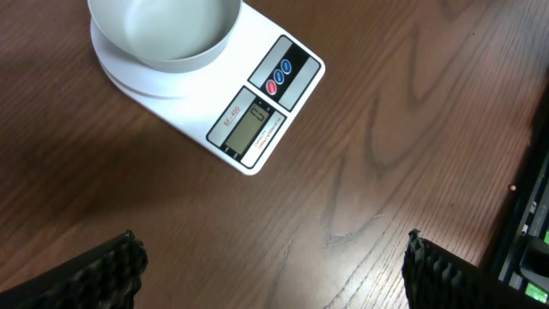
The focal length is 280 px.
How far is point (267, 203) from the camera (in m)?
0.29
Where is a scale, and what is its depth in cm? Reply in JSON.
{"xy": [232, 103], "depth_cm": 27.9}
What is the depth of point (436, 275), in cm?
8.1
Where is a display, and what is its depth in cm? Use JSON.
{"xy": [252, 121], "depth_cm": 28.2}
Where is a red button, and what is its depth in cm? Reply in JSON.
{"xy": [271, 85], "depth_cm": 29.1}
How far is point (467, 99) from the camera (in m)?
0.35
